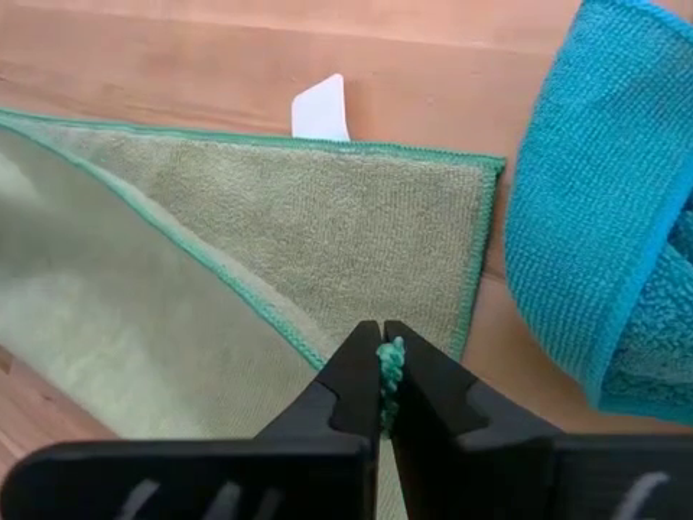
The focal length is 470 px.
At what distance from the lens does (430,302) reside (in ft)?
0.65

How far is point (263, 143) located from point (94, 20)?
18.9 centimetres

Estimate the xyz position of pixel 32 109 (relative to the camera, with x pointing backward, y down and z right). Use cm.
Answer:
(-34.9, -11.4, -23.8)

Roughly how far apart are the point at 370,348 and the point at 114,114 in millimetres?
288

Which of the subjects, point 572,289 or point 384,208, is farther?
point 384,208

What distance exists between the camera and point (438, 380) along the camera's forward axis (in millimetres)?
74

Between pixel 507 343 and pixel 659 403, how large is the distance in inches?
2.03

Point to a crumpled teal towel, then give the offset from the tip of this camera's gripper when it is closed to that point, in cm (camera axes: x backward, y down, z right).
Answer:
[657,217], offset (-2.1, -3.0, 7.7)

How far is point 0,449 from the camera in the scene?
32.6cm

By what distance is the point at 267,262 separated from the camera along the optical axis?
235mm

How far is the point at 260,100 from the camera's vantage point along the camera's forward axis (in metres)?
0.25

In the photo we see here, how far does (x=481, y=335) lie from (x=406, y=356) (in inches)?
4.35

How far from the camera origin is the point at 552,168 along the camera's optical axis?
0.14 meters

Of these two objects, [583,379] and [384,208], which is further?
[384,208]

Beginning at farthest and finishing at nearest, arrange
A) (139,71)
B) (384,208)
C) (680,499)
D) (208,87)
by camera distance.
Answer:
1. (139,71)
2. (208,87)
3. (384,208)
4. (680,499)

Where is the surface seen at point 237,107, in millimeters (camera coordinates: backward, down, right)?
(-255, -83, -60)

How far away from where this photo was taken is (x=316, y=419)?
0.204ft

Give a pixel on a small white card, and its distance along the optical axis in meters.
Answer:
(321, 107), 0.231 meters

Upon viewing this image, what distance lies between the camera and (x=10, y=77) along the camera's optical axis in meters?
0.37
